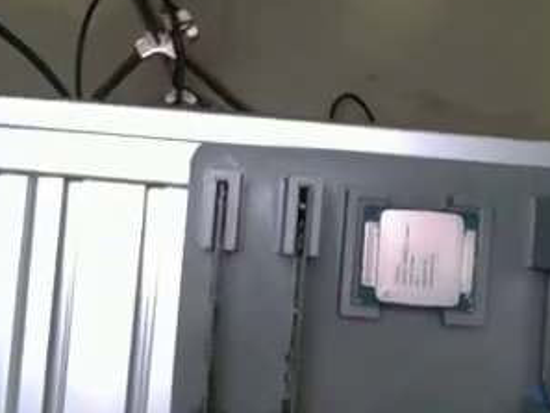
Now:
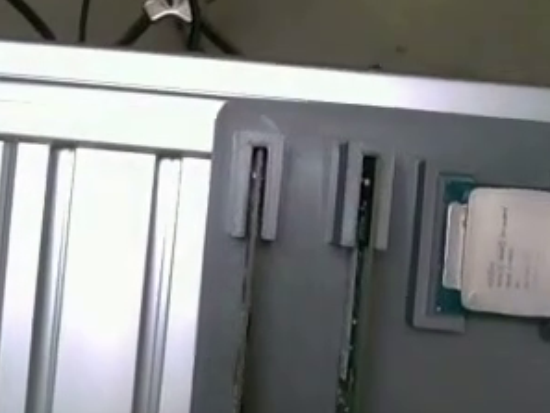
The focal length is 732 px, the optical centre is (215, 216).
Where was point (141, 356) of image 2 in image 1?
[135, 339]
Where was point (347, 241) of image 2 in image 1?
[288, 251]
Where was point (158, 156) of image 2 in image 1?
[147, 186]
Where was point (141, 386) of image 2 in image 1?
[135, 362]
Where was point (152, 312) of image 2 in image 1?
[143, 305]
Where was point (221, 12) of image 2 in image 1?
[204, 47]
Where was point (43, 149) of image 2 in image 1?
[58, 181]
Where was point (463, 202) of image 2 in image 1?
[377, 221]
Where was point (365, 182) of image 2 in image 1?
[302, 206]
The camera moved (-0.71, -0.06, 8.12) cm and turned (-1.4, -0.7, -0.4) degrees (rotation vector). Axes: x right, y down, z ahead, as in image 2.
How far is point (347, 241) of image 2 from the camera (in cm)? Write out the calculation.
In image 1: (288, 251)
Lens distortion: small
Corrected for the turn = (288, 251) rotated by (1.4, 0.7, 0.4) degrees = (297, 234)
Disparity in x = 297 - 347 = -50 px
Pixels from centre = 297 - 215 = 82 px
Depth = (focal length · move right - pixels from centre · move ahead) / disparity = (732 · (-0.71) - 82 · 8.12) / (-50) = (-519.72 - 665.84) / (-50) = -1185.56 / (-50) = 23.7 cm
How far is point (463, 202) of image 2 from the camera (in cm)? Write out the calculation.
In image 1: (377, 221)
Lens distortion: small
Corrected for the turn = (377, 221) rotated by (1.4, 0.7, 0.4) degrees = (386, 204)
Disparity in x = 386 - 463 = -77 px
Pixels from centre = 386 - 215 = 171 px
Depth = (focal length · move right - pixels from centre · move ahead) / disparity = (732 · (-0.71) - 171 · 8.12) / (-77) = (-519.72 - 1388.52) / (-77) = -1908.24 / (-77) = 24.8 cm
